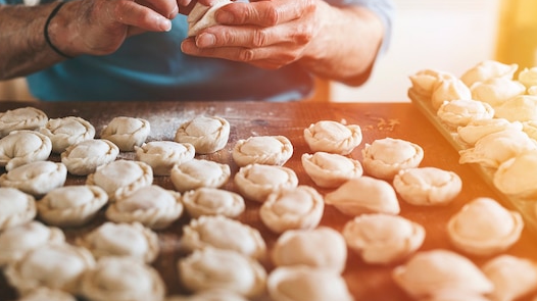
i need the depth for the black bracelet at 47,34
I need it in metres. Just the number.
1.22
